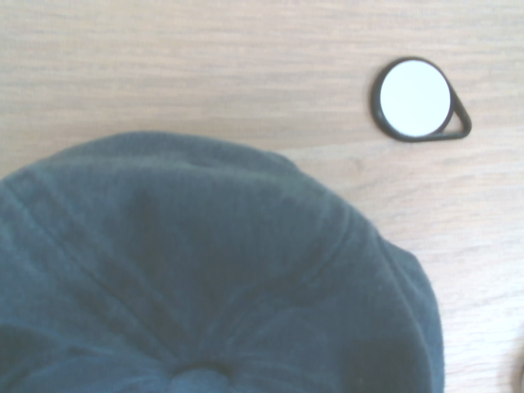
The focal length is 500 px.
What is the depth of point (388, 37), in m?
0.200
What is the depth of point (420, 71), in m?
0.198
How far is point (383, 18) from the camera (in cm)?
19.9
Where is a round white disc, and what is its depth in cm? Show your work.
Pixel: (415, 94)
Opposite edges: (403, 62), (427, 134)
Size in the image = sqrt((427 - 403)^2 + (134 - 62)^2) = 76 px
Physical size ≈ 3.0 cm
Distance from the camera = focal length * physical size / size in the image = 500 * 3.0 / 76 = 19.7 cm
